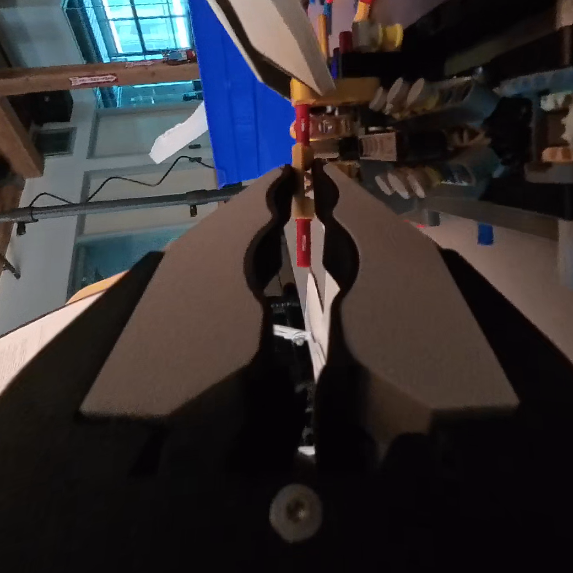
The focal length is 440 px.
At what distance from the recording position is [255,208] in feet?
0.35

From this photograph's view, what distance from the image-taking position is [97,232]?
482.8 centimetres

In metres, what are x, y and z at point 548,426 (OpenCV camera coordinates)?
(0.037, 0.019, 0.065)

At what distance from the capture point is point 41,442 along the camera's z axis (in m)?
0.07

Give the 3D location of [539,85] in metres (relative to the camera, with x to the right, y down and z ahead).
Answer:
(0.047, -0.038, 0.074)

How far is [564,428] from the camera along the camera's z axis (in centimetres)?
6.5

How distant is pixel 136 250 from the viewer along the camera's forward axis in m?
4.81

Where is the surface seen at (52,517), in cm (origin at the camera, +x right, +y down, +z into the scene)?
(-2.7, 2.6, 6.0)

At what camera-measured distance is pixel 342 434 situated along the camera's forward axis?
0.27 meters

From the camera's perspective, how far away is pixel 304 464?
541 mm

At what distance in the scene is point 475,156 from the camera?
0.325 ft

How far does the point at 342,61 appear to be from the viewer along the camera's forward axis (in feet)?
0.43
